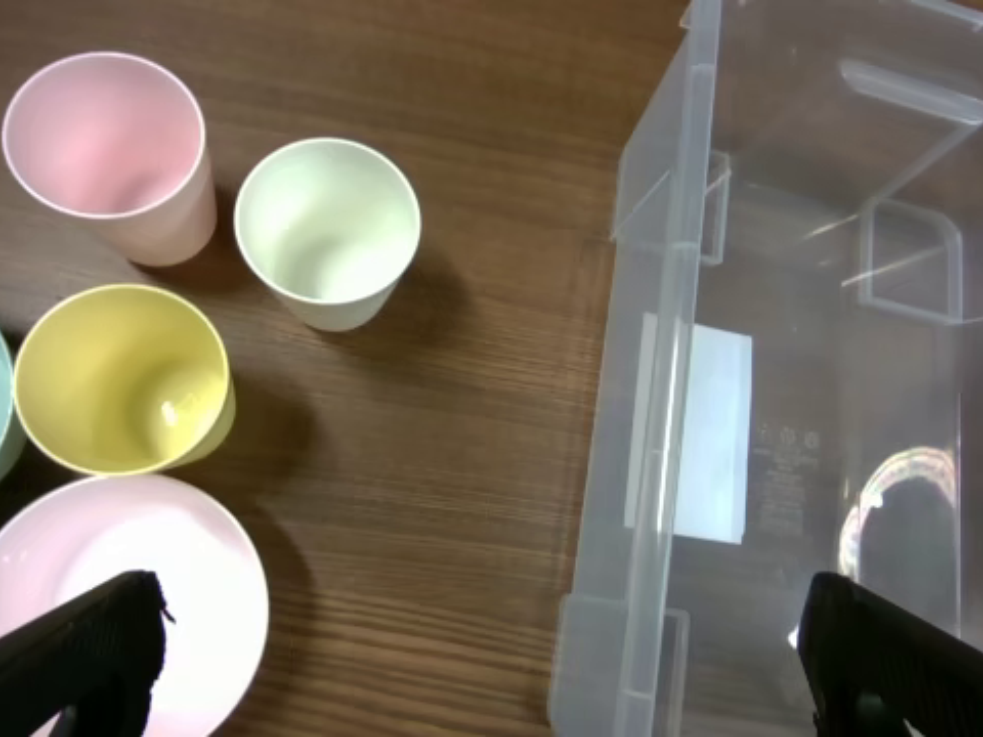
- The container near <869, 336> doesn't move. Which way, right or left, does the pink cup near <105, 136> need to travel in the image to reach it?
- Right.
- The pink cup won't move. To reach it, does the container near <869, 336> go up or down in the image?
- Up.
